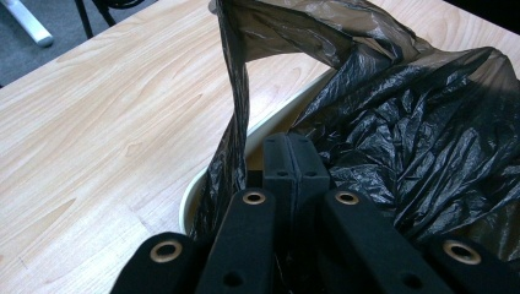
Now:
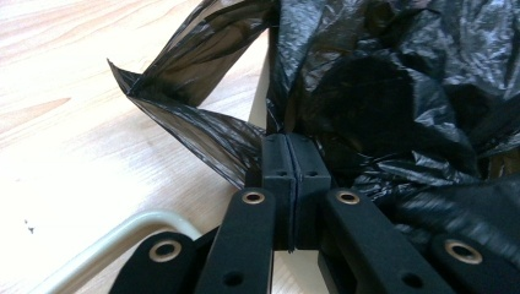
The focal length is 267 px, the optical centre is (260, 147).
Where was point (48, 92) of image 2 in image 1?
[58, 198]
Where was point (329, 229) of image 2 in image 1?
on the gripper
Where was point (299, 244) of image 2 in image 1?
on the gripper
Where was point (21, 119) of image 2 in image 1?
[41, 228]
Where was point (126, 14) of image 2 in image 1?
[107, 106]
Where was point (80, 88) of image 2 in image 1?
[81, 187]
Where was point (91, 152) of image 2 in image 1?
[98, 243]
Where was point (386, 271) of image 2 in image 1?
on the gripper
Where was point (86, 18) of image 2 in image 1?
[76, 121]
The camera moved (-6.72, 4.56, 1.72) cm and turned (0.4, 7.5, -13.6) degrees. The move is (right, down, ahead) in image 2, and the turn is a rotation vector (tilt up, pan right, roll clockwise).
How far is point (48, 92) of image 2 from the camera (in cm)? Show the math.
Same point in image 1: (58, 198)
Lens distortion: small
Without the rotation = (58, 198) rotated by (-0.4, -7.5, 13.6) degrees = (-11, 147)
Shift in x = -11 - 48 = -59 px
Pixels from centre = -11 - 260 = -271 px
Depth = (focal length · move right - pixels from centre · move ahead) / shift = (267 · (-6.72) - (-271) · 1.72) / (-59) = (-1794.24 - (-466.12)) / (-59) = -1328.12 / (-59) = 22.5 cm
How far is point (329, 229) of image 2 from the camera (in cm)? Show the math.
Same point in image 1: it moves with the camera, so can't triangulate
Estimated depth ≈ 7.3 cm
